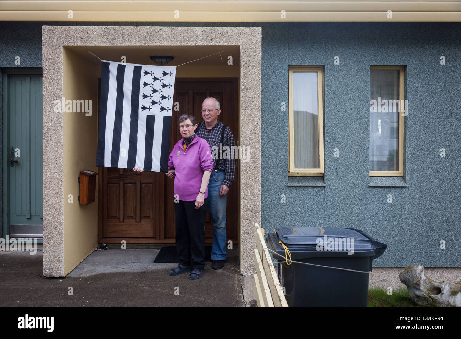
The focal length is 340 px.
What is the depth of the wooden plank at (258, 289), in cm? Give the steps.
Edges: (253, 274), (261, 307)
Physical size ≈ 33.3 cm
Apparent size = √((261 - 253)² + (307 - 274)²) = 34 px
Depth = focal length · physical size / apparent size = 340 · 33.3 / 34 = 333.0 cm
